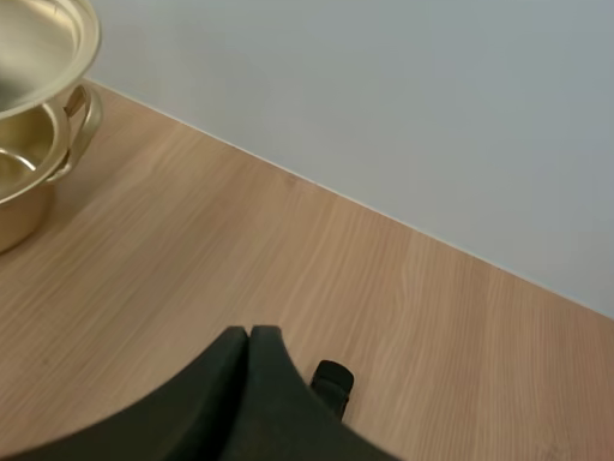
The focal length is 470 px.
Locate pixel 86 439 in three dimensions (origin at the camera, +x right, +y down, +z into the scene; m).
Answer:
(-0.027, 0.026, 0.057)

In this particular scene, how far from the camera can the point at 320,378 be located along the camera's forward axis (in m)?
0.313

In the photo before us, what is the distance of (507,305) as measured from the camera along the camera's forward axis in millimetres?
427

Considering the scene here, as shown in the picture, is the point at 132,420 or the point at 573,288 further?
the point at 573,288

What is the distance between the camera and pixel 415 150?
408 mm

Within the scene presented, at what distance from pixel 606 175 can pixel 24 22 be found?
43.8cm

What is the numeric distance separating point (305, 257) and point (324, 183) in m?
0.098

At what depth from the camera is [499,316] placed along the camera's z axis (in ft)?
1.362

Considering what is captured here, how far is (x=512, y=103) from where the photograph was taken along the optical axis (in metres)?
0.354

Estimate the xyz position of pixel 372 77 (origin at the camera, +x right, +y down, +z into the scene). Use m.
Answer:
(0.054, -0.126, 0.379)

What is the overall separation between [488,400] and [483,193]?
0.566 ft

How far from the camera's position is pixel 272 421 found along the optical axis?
0.069 meters

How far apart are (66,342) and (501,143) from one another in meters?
0.354

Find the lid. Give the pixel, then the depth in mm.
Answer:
(7, 39), 290 mm

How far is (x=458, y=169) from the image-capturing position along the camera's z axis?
40.5 centimetres

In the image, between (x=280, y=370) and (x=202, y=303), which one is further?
(x=202, y=303)

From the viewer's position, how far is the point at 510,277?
0.452m
